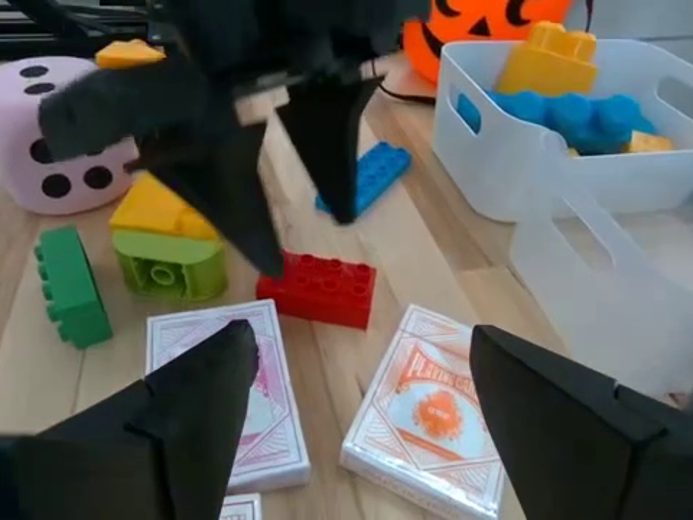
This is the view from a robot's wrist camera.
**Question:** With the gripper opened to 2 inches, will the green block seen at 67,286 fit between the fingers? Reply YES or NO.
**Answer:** YES

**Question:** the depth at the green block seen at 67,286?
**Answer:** 9.2 inches

